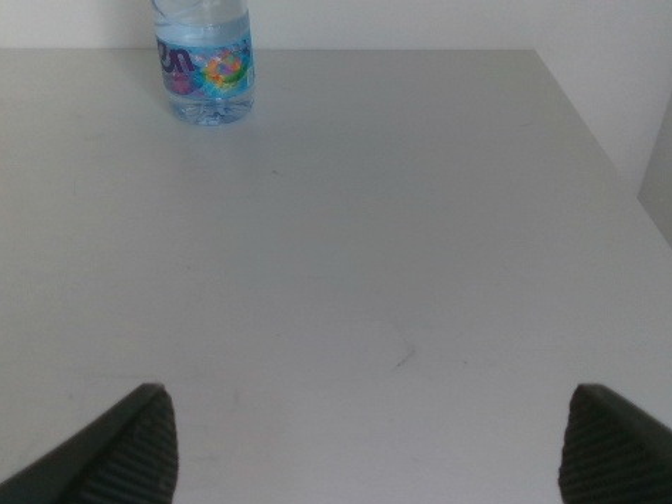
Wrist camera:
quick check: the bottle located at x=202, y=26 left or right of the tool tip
left
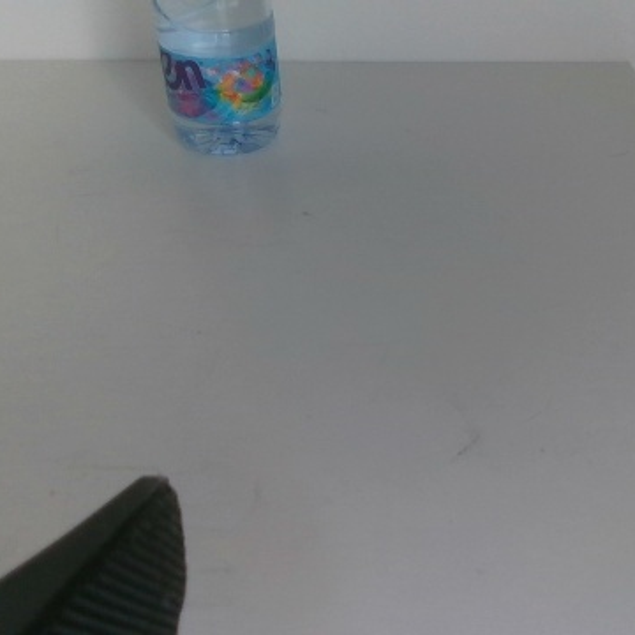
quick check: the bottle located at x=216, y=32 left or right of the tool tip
left
